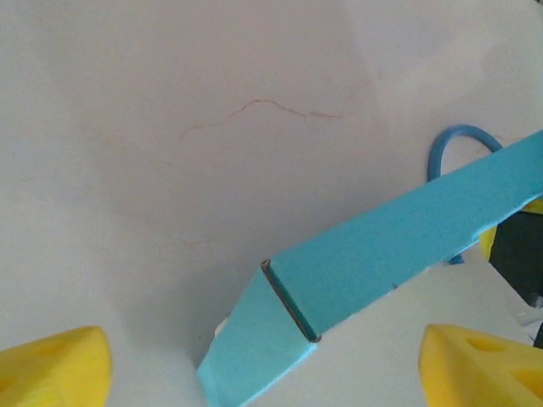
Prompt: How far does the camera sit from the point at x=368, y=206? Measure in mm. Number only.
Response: 308

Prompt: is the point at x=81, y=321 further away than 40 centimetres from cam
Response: No

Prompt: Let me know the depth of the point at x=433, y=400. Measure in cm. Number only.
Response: 9.0

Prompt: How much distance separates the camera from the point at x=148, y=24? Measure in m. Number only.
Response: 0.266

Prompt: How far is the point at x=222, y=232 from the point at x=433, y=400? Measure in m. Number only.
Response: 0.174

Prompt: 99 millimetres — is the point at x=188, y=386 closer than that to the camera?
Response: No

